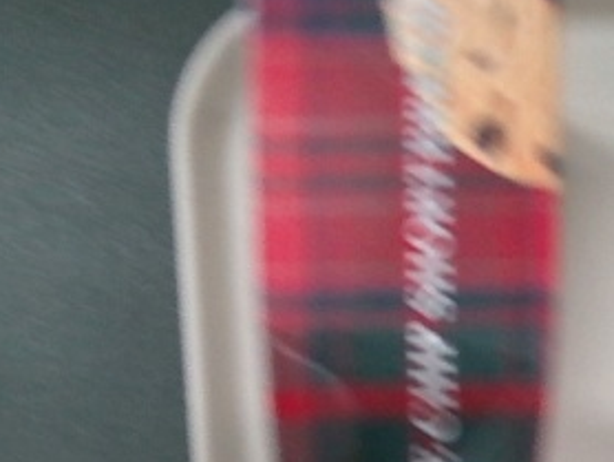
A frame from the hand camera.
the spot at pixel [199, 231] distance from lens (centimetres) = 20.7
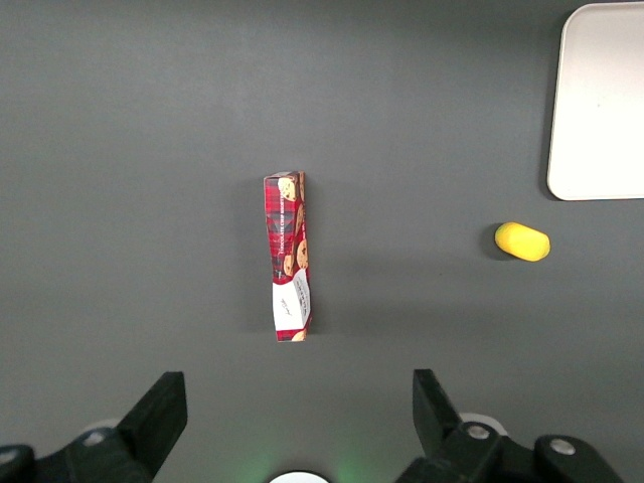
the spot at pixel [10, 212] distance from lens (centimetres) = 58.9
